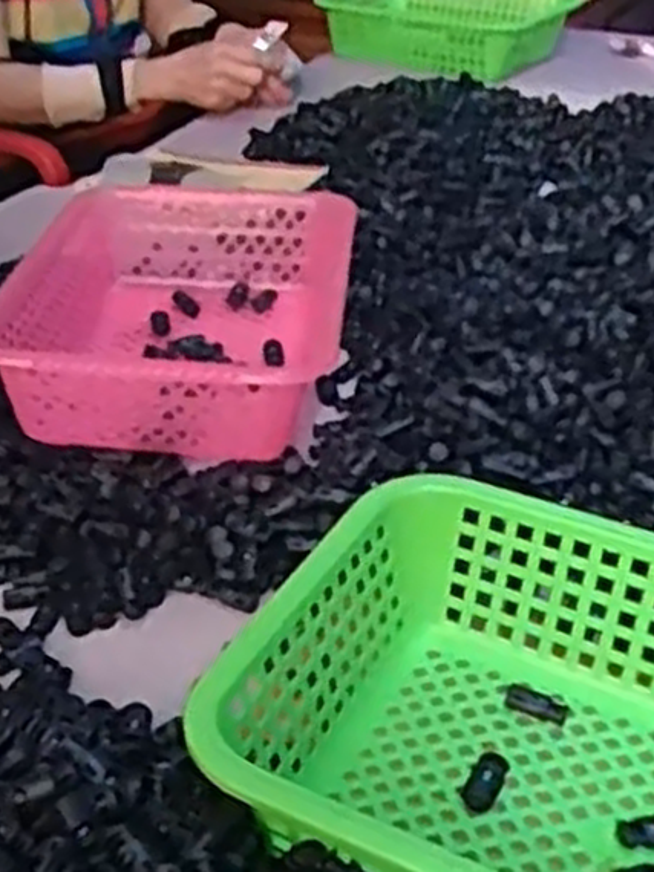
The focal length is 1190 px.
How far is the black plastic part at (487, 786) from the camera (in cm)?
50.4
